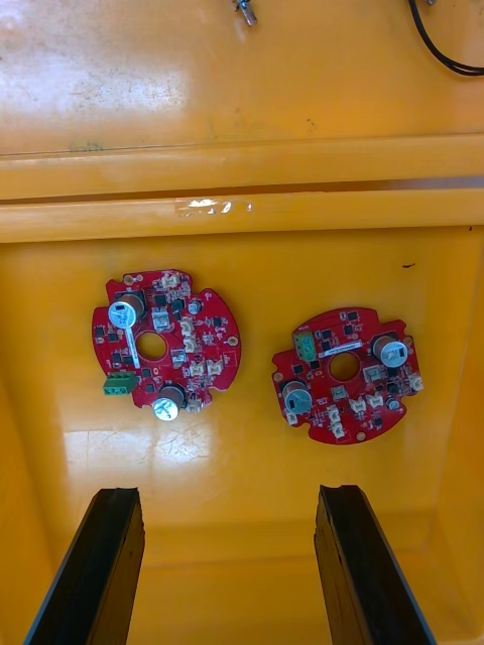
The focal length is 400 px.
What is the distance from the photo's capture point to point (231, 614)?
0.289 m

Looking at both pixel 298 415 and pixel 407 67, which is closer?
pixel 407 67

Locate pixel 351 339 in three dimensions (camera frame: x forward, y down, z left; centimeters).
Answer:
(24.8, 1.7, -7.5)

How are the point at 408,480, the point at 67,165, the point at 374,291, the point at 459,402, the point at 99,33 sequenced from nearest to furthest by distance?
the point at 67,165 → the point at 99,33 → the point at 374,291 → the point at 459,402 → the point at 408,480

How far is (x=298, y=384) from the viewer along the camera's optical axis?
0.248 meters

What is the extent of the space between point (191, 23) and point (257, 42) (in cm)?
3.4

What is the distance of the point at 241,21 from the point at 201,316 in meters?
0.153

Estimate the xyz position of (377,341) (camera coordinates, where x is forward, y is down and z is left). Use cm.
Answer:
(24.5, 1.8, -9.0)

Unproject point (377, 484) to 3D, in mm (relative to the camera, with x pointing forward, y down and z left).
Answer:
(298, 130, -110)

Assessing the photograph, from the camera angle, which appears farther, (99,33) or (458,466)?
(458,466)

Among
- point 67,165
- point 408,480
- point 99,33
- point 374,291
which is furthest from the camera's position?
point 408,480

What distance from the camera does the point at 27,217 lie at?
0.158 metres

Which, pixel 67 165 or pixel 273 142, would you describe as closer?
pixel 67 165

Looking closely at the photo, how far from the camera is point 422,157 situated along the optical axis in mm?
156

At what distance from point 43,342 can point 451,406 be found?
0.910 ft

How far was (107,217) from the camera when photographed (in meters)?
0.159

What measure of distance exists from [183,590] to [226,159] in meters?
0.315

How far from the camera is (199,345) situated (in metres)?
0.237

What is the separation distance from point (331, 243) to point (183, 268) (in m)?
0.089

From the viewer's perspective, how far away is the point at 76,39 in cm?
19.3

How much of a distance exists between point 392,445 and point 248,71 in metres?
0.259

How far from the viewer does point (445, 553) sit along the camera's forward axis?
30.0cm

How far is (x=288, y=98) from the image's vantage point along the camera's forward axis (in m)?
0.206
